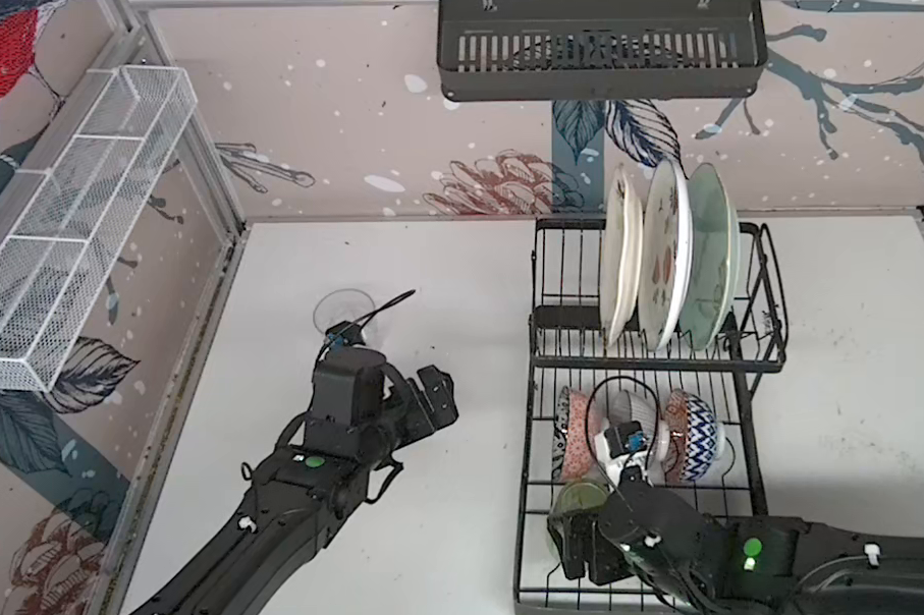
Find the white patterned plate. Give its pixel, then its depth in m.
(669, 293), 0.692 m
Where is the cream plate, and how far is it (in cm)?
(620, 273), 69.6 cm
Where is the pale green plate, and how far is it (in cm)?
(708, 303), 69.2 cm
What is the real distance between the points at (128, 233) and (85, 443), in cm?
28.9
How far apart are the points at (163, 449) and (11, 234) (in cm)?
40.8
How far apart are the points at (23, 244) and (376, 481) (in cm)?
46.7
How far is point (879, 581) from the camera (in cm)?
52.3
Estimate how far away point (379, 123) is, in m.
1.140
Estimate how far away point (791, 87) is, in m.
1.107
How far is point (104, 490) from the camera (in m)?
0.937
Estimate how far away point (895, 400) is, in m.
1.013
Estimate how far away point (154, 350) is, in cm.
112.4
